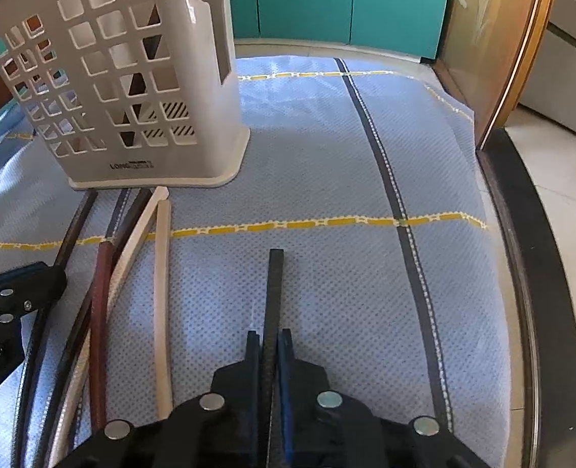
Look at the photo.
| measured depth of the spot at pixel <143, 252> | 6.2 inches. |
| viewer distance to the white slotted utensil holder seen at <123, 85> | 5.0 inches. |
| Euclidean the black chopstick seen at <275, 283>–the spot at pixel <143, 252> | 3.0 inches. |
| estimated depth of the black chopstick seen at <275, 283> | 5.5 inches. |
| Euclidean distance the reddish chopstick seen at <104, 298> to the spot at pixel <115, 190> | 3.3 inches. |
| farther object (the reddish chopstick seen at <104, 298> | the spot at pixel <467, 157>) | The spot at pixel <467, 157>. |
